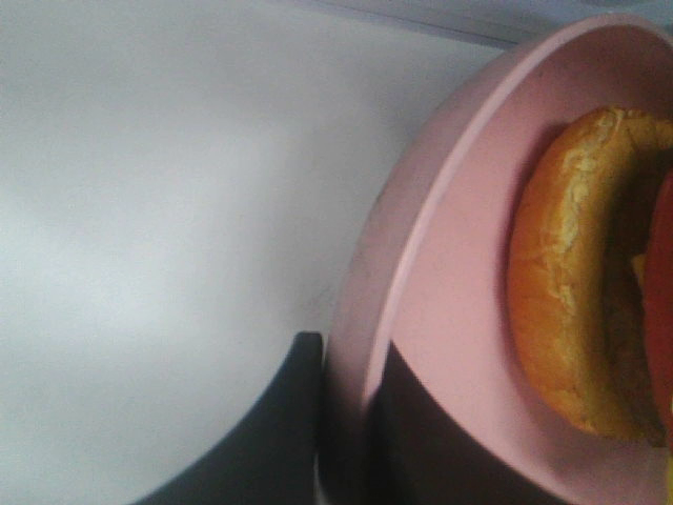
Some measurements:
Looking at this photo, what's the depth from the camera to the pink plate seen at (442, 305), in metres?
0.142 metres

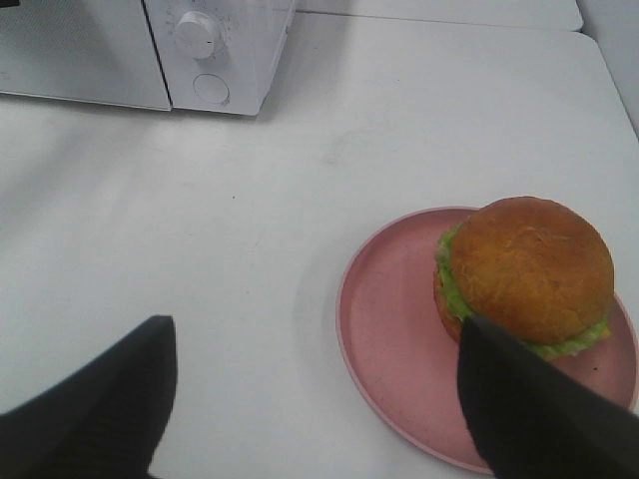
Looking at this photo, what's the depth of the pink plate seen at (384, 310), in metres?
0.380 metres

